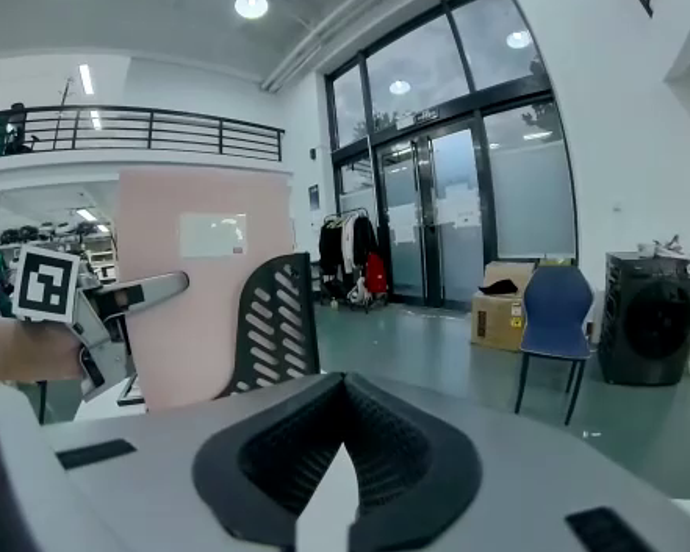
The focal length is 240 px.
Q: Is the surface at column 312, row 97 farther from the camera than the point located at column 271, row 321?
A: yes
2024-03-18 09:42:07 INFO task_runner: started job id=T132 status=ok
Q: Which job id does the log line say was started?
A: The log line says job T132 was started.
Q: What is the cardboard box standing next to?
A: The cardboard box is next to a blue chair, near the glass doors.
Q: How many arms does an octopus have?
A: Eight arms
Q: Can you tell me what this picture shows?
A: It shows a large indoor room with a green floor, tall glass doors, a pink panel, chairs, a rack of clothes and a dark front-loading machine, seen past a black gripper in the foreground.
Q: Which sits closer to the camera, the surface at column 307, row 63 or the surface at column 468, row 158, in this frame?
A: the surface at column 468, row 158
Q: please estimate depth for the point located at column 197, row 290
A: 0.27 metres
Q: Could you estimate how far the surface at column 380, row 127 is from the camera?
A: 3.28 metres
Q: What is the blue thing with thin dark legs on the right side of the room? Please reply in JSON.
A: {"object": "chair"}
